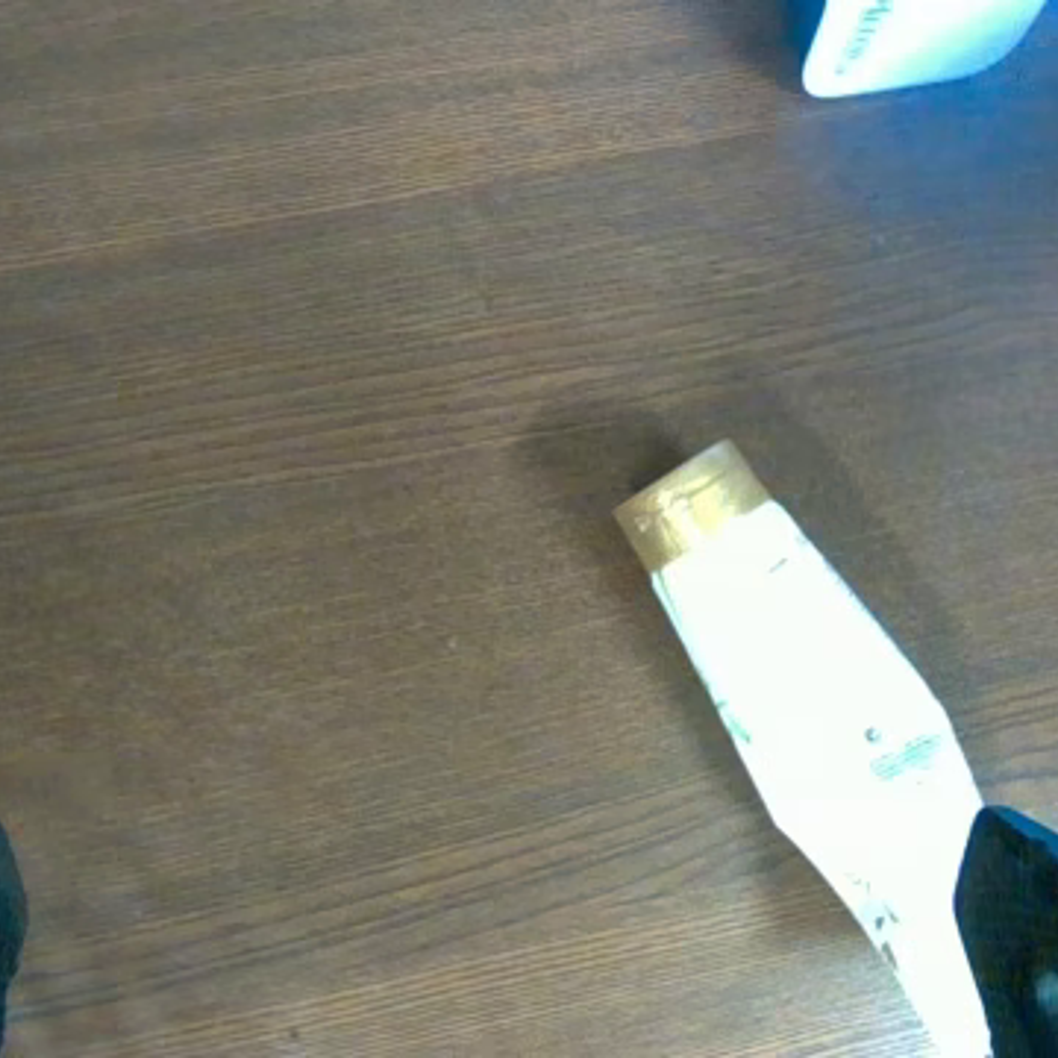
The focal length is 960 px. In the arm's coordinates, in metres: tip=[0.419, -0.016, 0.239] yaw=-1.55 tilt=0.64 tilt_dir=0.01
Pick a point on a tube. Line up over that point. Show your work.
Tube: pixel (830, 709)
Going straight down, the gripper lands at: (484, 757)
Gap right in the image ≈ 0.110 m
Gap up in the image ≈ 0.018 m
Image right, in the arm's axes = (cos(yaw), sin(yaw)) = (cos(-1.55), sin(-1.55)) = (0.021, -1.000)
Image up, in the arm's axes = (-sin(yaw), cos(yaw)) = (1.000, 0.021)
Move = gap right * image right + gap up * image up = 0.110 * (0.021, -1.000) + 0.018 * (1.000, 0.021) = (0.020, -0.110) m
Target = tip + move = (0.419, -0.016) + (0.020, -0.110) = (0.439, -0.126) m
Distance to move = sqrt(0.020^2 + (-0.110)^2) = 0.112 m
Already lined up (within 0.02 m)? 0.112 >= 0.02, so no
